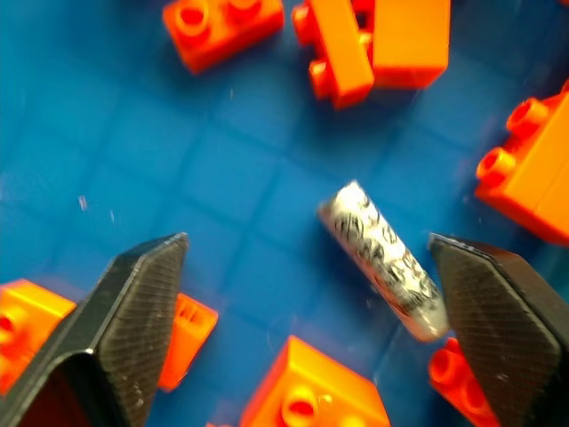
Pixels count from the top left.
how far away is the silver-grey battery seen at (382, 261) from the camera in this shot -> 9.5 cm
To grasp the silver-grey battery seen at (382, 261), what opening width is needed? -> 1.4 cm
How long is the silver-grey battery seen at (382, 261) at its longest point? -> 4.8 cm
